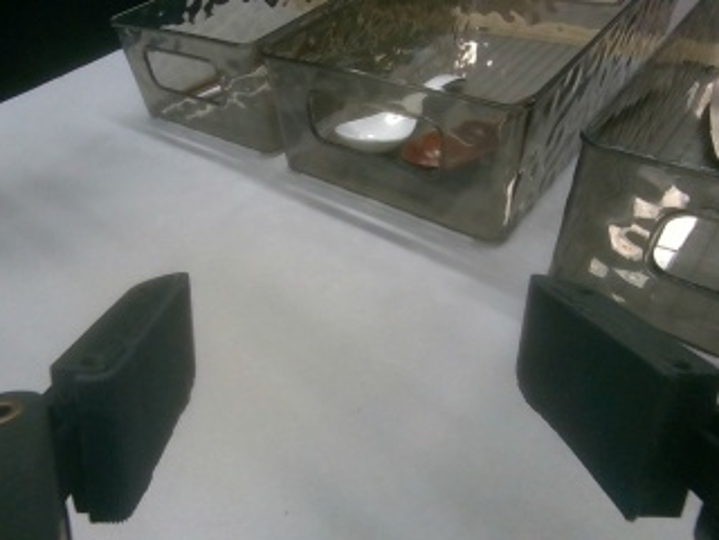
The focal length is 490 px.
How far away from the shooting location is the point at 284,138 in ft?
0.991

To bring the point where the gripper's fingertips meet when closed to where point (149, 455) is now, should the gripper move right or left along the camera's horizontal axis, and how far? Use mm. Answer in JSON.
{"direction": "left", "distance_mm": 30}

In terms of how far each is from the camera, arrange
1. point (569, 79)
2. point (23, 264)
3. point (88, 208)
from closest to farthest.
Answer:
point (569, 79)
point (23, 264)
point (88, 208)

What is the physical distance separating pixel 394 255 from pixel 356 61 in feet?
0.570

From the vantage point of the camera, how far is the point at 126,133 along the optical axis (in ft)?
1.231

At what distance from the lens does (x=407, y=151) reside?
28.2cm

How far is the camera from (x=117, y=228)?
0.955 feet

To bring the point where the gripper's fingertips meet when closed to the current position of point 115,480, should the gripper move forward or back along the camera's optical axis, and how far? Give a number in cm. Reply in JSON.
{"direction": "back", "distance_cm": 4.9}

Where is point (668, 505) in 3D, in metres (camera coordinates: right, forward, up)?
(0.042, 0.072, -0.033)

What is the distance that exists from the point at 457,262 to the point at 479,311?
3.3cm

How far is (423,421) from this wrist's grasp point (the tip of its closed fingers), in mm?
98

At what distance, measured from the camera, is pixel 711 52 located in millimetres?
353

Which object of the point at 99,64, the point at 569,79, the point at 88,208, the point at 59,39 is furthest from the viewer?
the point at 59,39

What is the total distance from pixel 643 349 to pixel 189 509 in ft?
0.525

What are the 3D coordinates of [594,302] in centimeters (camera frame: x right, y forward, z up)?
(3.9, 8.7, -0.6)

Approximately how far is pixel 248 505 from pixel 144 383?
0.122 meters

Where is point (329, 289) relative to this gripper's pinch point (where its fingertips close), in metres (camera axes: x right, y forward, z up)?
(-0.013, 0.130, -0.003)

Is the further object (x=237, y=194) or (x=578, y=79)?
(x=237, y=194)

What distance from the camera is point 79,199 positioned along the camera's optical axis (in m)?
0.317

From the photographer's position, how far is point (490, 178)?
22.7cm

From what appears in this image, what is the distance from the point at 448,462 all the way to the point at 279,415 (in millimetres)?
67

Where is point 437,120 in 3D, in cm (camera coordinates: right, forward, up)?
(3.4, 22.3, 6.7)

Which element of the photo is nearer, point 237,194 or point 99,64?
point 237,194

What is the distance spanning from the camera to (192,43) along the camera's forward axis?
0.304m

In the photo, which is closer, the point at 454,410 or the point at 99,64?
the point at 454,410

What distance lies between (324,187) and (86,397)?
25.2cm

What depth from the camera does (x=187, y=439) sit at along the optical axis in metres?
0.190
